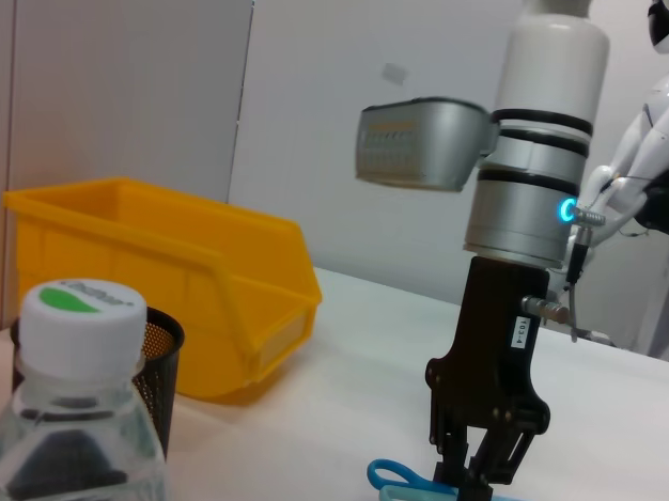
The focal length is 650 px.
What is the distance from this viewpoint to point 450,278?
0.857 metres

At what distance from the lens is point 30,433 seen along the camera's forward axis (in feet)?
0.570

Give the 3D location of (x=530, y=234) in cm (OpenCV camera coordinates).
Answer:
(9.9, -0.8, 33.0)

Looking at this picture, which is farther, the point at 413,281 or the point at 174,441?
the point at 413,281

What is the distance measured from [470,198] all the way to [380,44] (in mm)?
222

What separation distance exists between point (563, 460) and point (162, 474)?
0.378 meters

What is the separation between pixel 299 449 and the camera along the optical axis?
445 millimetres

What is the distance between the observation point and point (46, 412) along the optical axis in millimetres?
172

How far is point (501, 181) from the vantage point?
1.099ft

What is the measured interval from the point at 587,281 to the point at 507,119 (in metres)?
2.090

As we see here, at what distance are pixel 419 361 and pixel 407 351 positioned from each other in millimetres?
21

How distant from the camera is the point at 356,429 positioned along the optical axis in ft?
1.584

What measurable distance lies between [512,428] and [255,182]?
2.031 feet

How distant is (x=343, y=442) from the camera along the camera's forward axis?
0.462m

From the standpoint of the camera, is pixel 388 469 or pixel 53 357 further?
pixel 388 469

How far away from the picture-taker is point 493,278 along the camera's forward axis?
0.346 m

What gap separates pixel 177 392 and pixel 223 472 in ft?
0.325

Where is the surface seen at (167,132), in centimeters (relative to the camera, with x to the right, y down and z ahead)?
(-18.3, -12.9, 71.5)

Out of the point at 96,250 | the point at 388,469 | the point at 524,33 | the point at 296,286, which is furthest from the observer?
the point at 296,286

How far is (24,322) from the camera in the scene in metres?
0.170

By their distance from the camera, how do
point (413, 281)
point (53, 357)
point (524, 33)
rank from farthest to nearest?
point (413, 281) > point (524, 33) > point (53, 357)

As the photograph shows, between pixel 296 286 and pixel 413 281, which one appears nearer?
pixel 296 286

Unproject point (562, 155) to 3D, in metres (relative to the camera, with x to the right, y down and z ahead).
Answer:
(0.114, -0.048, 0.329)
